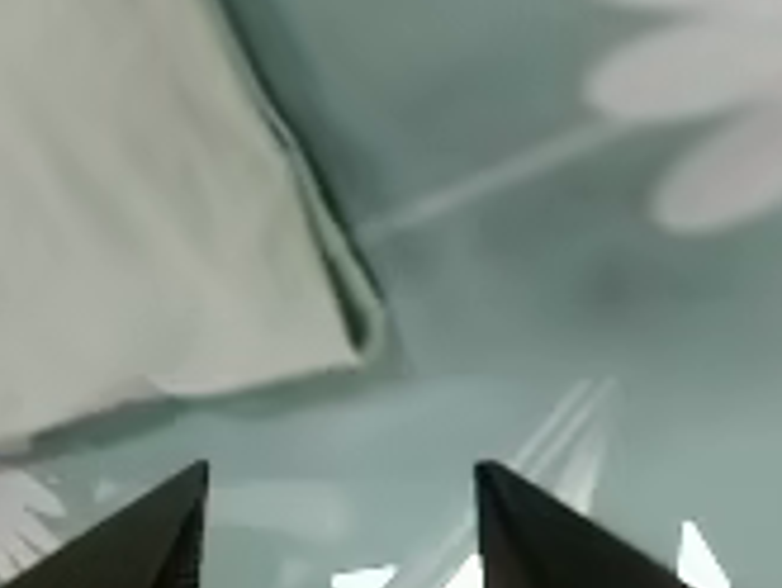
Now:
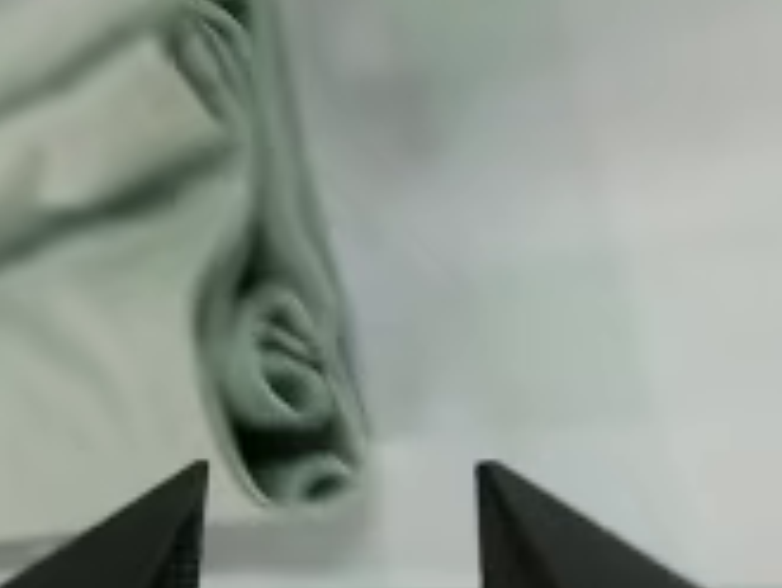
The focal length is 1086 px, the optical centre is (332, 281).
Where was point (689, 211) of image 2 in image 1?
out of view
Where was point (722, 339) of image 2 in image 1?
out of view
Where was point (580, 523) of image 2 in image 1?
on the gripper
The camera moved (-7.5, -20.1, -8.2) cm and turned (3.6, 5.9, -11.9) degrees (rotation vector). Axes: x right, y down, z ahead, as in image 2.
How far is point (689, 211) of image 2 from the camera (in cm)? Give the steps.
Same point in image 1: out of view, so can't triangulate
Depth ≈ 21.4 cm
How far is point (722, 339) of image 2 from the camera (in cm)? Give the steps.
Same point in image 1: out of view, so can't triangulate
Depth ≈ 21.7 cm
